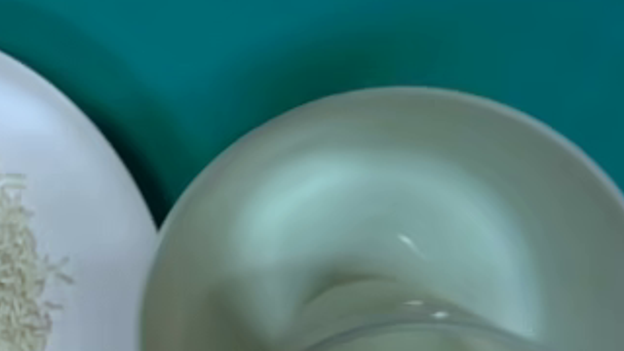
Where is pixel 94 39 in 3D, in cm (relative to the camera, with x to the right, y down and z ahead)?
(-6.7, -4.2, 19.2)

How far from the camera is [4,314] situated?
0.19m

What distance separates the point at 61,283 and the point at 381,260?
9.8 cm

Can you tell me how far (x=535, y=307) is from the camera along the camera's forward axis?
0.18 meters

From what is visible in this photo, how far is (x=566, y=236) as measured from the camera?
0.530 ft

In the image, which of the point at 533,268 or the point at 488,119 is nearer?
the point at 488,119

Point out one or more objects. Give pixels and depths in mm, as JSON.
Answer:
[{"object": "bowl", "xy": [404, 229], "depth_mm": 185}]

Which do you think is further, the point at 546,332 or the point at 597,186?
the point at 546,332

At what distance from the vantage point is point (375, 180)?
0.597 ft

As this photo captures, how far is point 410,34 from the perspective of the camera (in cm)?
19.2

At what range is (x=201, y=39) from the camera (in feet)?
0.63

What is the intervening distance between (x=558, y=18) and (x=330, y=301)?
0.10 meters

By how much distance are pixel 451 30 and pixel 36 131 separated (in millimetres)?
125

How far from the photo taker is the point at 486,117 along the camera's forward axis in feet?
0.50

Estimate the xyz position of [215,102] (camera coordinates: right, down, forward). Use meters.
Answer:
(-0.030, -0.022, 0.192)

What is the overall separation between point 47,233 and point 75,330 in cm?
3.2

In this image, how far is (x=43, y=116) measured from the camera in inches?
7.07
